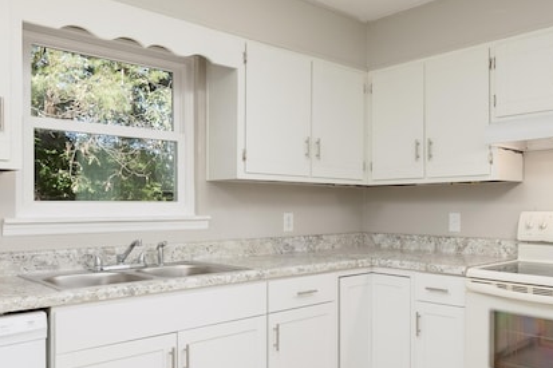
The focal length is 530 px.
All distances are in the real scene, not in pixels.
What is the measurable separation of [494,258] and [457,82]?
40.1 inches

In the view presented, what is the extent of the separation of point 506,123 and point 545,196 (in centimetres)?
51

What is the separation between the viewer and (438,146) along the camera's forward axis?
9.81ft

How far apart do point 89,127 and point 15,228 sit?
0.59 m

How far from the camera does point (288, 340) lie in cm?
250

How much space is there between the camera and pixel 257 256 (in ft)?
10.0

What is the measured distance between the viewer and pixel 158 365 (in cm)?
206

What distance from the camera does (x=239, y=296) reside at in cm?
232

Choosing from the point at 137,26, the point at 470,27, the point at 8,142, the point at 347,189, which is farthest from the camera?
the point at 347,189

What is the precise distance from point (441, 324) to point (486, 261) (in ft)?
1.46

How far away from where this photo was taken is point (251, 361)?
234 cm

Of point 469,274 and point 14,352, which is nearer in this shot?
point 14,352

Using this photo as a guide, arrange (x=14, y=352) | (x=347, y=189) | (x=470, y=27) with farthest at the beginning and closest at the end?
(x=347, y=189)
(x=470, y=27)
(x=14, y=352)

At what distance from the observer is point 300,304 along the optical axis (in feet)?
8.41

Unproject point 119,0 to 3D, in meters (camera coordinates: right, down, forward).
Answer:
(-0.69, -0.82, 2.51)

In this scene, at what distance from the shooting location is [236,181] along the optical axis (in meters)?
2.99

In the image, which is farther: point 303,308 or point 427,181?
point 427,181

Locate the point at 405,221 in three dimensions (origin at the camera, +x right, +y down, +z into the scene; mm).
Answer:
(868, 252, 3462)

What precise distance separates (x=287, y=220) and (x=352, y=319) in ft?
2.60

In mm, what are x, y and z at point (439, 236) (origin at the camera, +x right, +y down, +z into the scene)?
(1036, 330, 3226)

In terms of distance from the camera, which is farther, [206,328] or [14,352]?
[206,328]

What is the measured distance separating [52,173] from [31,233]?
31 cm

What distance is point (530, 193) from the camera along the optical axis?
2794 millimetres
